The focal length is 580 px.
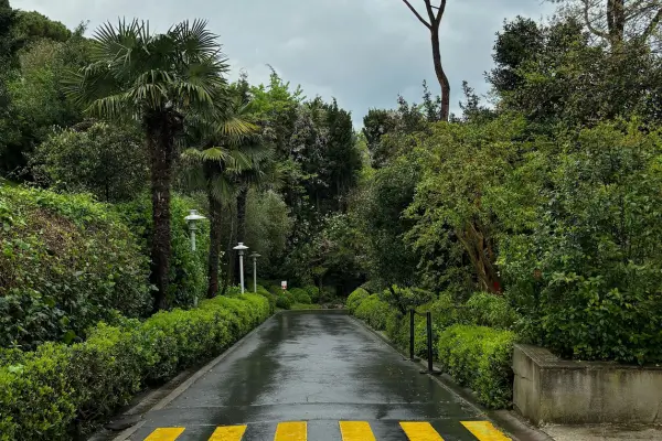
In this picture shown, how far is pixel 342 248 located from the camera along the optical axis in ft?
154

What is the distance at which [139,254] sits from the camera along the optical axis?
12.9m

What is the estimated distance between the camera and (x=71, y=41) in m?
37.2

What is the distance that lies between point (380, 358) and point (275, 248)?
3202 centimetres

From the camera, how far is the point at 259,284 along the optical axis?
1811 inches

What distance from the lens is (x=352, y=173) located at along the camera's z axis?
5331 cm

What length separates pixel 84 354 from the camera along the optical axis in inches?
264

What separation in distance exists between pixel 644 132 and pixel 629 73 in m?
1.54

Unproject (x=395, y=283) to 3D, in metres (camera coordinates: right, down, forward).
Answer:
(1.91, 1.87, 17.06)

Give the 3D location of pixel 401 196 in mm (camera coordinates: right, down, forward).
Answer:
(1909, -646, 15750)

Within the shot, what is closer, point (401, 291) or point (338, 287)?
point (401, 291)

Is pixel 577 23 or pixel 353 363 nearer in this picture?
pixel 353 363

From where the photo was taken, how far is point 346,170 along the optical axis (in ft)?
174

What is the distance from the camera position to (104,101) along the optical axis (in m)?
12.9

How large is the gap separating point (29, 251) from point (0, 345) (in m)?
1.71

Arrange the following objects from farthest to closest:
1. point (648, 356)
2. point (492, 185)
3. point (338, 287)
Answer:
1. point (338, 287)
2. point (492, 185)
3. point (648, 356)

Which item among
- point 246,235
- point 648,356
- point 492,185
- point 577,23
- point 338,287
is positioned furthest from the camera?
point 338,287

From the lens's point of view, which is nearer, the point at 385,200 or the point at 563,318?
the point at 563,318

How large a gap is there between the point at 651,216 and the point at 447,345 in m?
5.24

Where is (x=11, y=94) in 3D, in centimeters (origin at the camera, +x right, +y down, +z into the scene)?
(-1673, -662, 3027)

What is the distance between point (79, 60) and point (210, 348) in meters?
25.5

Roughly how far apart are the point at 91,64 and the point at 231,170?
10708mm

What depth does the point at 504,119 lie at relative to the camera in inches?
583
